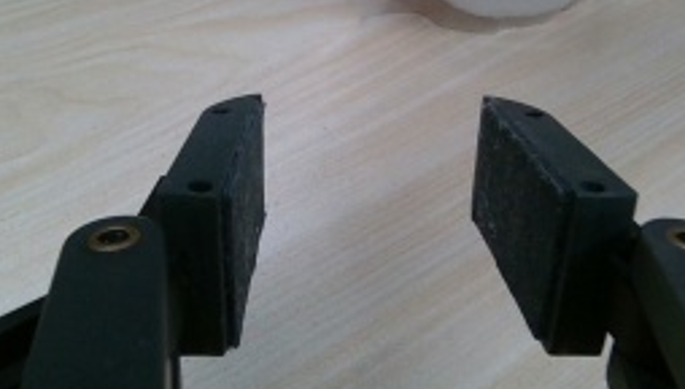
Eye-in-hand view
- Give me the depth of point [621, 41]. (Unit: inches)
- 9.0 in.
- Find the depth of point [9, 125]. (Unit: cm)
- 17.5 cm.
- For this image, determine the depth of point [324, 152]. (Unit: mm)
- 182 mm.
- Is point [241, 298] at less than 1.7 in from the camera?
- No.
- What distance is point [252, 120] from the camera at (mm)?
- 102 mm.
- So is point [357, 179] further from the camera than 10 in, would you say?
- No.
